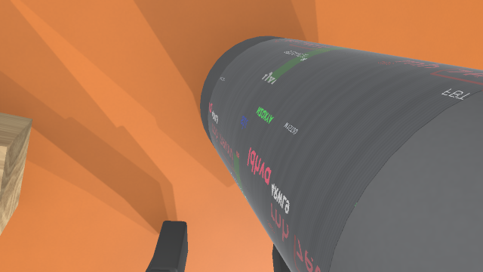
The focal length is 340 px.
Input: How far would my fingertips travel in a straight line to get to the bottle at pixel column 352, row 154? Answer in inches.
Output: I'd put it at 3.9 inches.
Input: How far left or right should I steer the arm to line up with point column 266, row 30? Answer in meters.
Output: Maybe 0.013 meters right.
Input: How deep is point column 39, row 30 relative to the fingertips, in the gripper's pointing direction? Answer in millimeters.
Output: Roughly 8 millimeters.
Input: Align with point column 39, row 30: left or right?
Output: Looks like left.
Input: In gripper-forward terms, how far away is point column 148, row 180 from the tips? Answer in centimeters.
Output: It's 0.7 centimeters.
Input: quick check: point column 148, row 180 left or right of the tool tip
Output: From what I can see, left.
